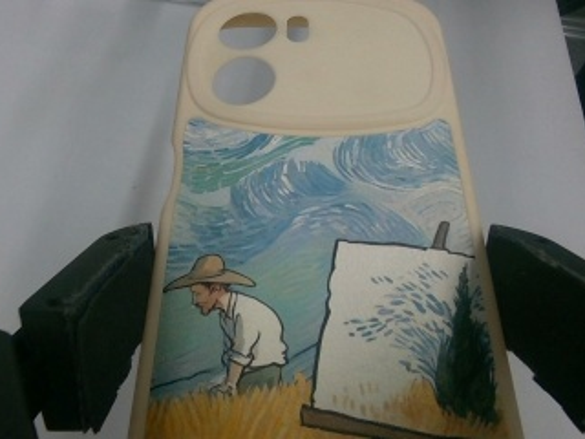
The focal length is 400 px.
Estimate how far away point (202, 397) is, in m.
0.072
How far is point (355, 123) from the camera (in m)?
0.097
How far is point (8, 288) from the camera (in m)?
0.186
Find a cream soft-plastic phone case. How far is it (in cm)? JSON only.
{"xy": [326, 238], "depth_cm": 8.5}
